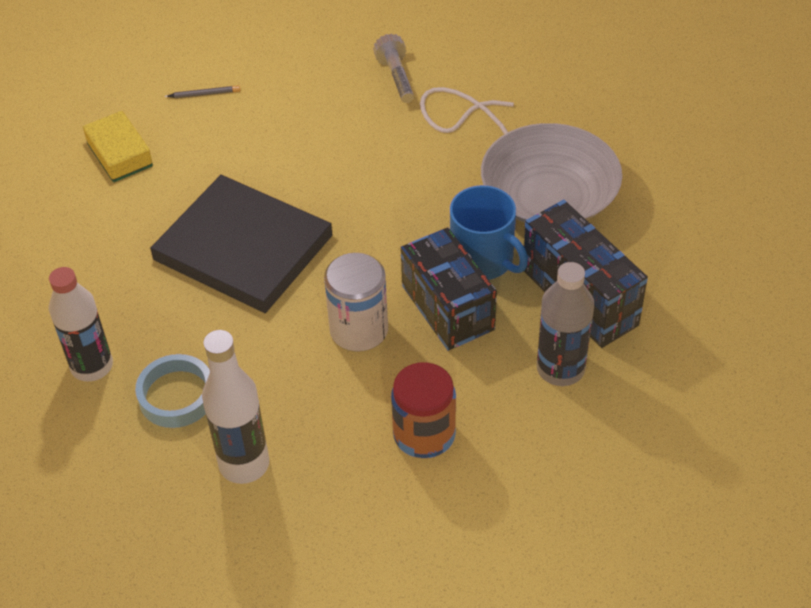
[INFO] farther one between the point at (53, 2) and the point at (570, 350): The point at (53, 2).
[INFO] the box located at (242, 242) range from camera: 5.8 feet.
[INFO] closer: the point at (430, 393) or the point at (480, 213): The point at (430, 393).
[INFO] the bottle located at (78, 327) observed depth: 5.2 feet.
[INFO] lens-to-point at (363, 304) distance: 5.3 feet.
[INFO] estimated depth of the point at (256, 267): 5.7 feet.
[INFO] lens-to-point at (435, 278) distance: 5.4 feet.
